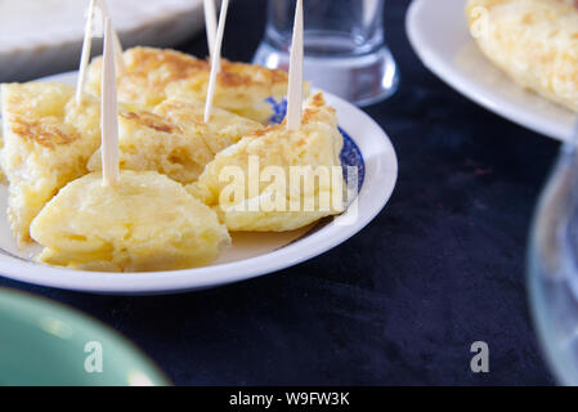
### Let me know the depth of the wooden toothpick at x=110, y=110. Tell me briefly.
Estimated at 31.5 cm.

### What's the 3D distance the potato omelette slice at x=129, y=227 to the wooden toothpick at x=110, y=110? Tell me briefly.
About 3.5 cm.

### Tell me the distance from the viewpoint to the potato omelette slice at x=129, y=227. Tell me briefly.
31.2 cm.

### Depth of the surface at x=61, y=133 from the viewer? Tell me briefly.
35.0 cm.

### Range to the surface at x=321, y=310? Tell me briefly.
The camera is 32.7 cm from the surface at x=321, y=310.

### What distance is the surface at x=205, y=325 from the camera at? Tell me briefly.
Close to 31.9 cm.

